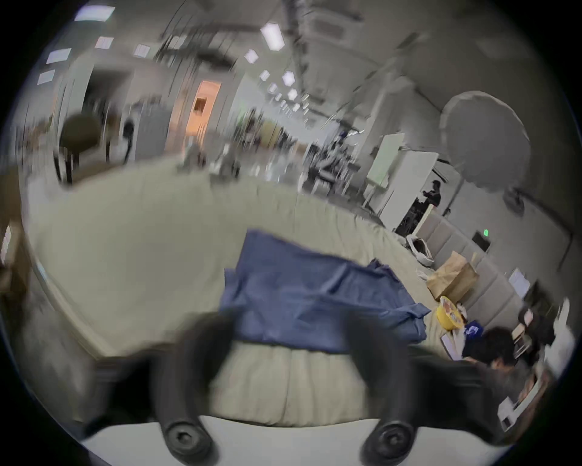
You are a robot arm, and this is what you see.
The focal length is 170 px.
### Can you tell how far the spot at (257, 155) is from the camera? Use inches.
The camera is separated from the spot at (257, 155) by 164.2 inches.

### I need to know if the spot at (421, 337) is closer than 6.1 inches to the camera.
No

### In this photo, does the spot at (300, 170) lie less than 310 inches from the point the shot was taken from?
Yes

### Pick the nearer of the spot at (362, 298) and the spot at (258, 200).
In this photo, of the spot at (362, 298) and the spot at (258, 200), the one closer to the camera is the spot at (362, 298).

